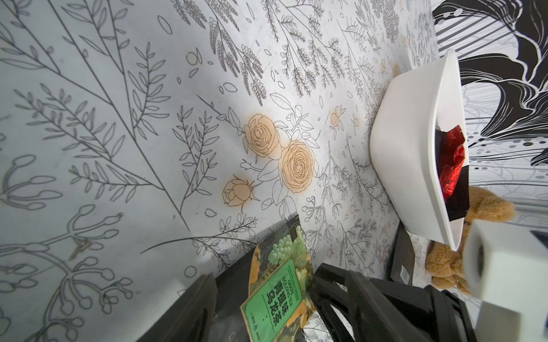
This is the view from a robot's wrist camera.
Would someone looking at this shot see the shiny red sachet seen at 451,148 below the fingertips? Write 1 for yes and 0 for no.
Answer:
0
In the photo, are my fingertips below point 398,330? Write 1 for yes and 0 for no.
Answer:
0
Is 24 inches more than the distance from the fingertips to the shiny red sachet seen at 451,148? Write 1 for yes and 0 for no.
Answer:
1
